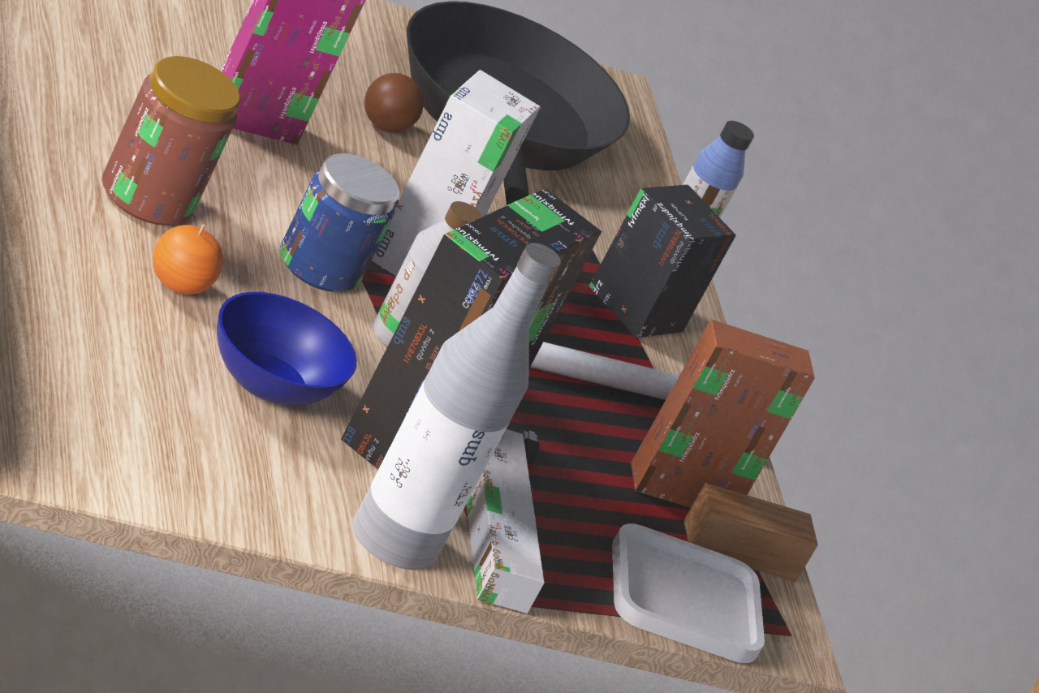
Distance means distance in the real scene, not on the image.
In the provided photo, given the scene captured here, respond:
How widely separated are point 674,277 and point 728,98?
2104 millimetres

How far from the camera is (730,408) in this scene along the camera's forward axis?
337.8 cm

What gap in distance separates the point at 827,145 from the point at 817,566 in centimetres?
106.7

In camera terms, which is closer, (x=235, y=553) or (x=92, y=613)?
(x=235, y=553)

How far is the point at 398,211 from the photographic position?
3.513 m

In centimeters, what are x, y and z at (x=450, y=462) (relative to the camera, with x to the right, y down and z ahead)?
(-5.5, 9.3, 313.0)

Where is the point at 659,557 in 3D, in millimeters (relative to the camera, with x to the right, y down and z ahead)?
(120, 181, 3351)

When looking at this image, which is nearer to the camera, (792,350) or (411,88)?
(792,350)

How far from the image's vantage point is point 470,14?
392.6 cm

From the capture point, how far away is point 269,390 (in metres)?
3.259

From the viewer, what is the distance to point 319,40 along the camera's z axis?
3587 mm

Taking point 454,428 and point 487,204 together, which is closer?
point 454,428

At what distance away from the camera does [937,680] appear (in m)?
4.692

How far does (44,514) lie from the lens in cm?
306.7

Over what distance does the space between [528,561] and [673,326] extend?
0.510 meters

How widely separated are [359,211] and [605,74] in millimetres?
571

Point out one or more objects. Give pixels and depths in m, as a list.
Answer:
- block [752,531]: 3.377 m
- bowl [282,349]: 3.352 m

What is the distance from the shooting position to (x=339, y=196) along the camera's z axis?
11.224ft
